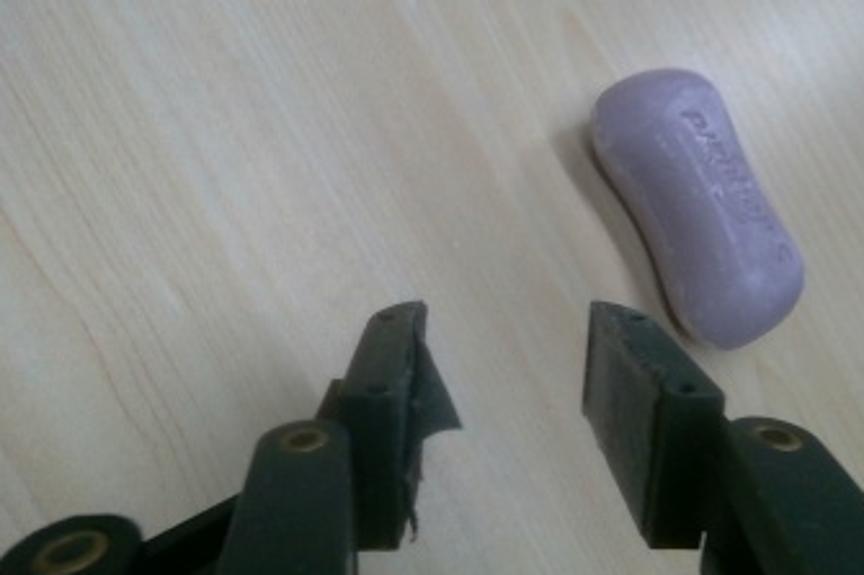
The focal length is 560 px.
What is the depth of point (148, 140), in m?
0.138
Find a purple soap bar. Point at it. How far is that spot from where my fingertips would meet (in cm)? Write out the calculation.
Where the fingertips would meet: pixel (499, 352), depth ≈ 11.2 cm
Purple soap bar: pixel (728, 261), depth ≈ 16.8 cm
Ahead = object depth − fingertip depth = 16.8 − 11.2 = 5.6 cm
Right of the fingertips ≈ 7.4 cm
Down from the fingertips ≈ -2.3 cm
Straight-line distance = √(ahead² + right² + down²) = √(5.6² + 7.4² + (-2.3)²) = 9.6 cm
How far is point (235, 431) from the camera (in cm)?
13.4
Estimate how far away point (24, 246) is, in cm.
12.4
